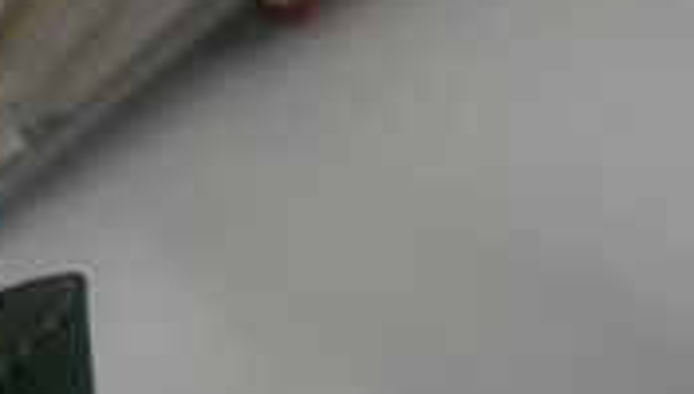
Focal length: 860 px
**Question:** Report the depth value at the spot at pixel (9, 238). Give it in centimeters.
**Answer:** 16.8 cm

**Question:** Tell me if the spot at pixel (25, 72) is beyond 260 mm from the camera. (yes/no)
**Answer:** no

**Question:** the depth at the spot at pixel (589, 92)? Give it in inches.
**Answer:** 7.8 in

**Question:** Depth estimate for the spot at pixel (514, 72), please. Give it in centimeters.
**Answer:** 20.3 cm

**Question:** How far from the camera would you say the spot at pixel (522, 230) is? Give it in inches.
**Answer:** 6.8 in

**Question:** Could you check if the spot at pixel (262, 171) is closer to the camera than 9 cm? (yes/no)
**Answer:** no

